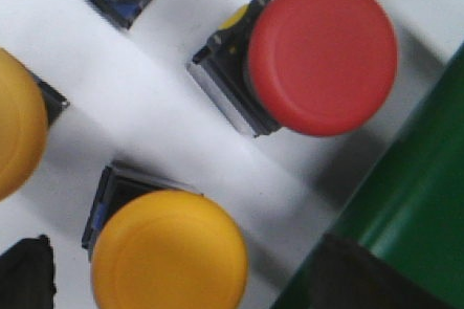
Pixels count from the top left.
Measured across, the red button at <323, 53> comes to 0.037 m.
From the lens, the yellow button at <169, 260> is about 0.121 m away.
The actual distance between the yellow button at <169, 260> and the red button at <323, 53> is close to 0.062 m.
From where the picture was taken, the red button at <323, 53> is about 0.125 m away.
